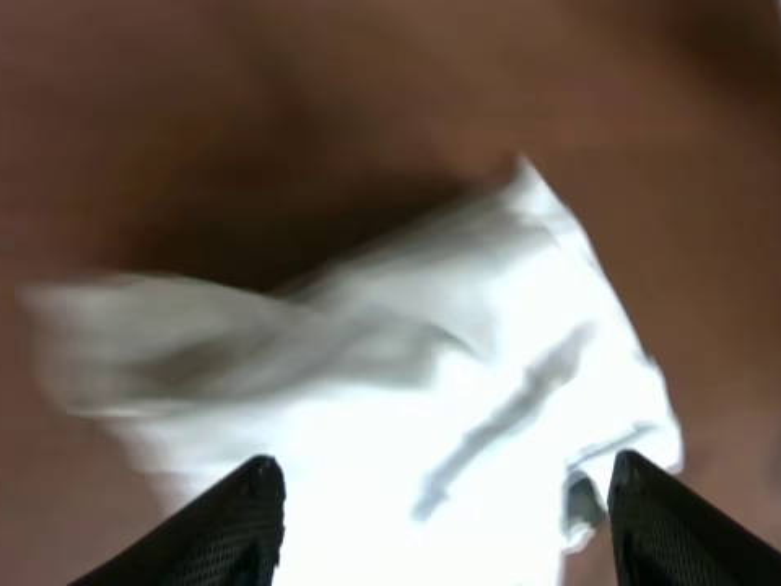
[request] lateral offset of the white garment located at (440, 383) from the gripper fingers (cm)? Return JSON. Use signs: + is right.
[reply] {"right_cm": 0.2}
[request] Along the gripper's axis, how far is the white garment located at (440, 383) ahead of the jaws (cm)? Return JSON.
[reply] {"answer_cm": 8.6}
